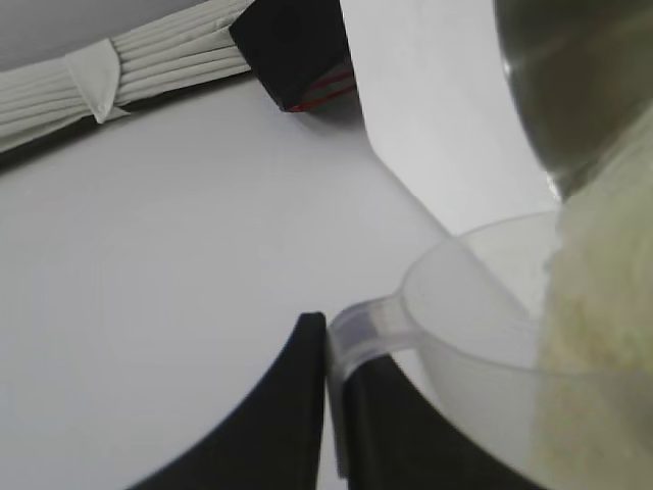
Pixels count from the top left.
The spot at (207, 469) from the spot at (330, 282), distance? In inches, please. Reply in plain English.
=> ~19.5 inches
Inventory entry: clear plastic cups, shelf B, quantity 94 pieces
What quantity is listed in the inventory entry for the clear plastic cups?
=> The listed quantity is 94 pieces.
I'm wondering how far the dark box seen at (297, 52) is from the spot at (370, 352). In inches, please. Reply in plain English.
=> About 24.5 inches, straight-line.
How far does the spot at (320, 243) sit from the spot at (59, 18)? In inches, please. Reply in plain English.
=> Estimated: 23.4 inches.
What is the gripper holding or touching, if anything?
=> The gripper seems to be holding the rim of a clear, cup-like container.
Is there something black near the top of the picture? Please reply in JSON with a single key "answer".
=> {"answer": "yes"}
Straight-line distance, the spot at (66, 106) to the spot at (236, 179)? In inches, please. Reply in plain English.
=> That's roughly 11.9 inches.
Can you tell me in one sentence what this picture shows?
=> A close-up wrist-camera view shows dark gripper fingers at a clear, cup-like container in front of a pale yellowish object, with a plain light grey surface, a black box-like object and a bundle of white strands or folds behind.
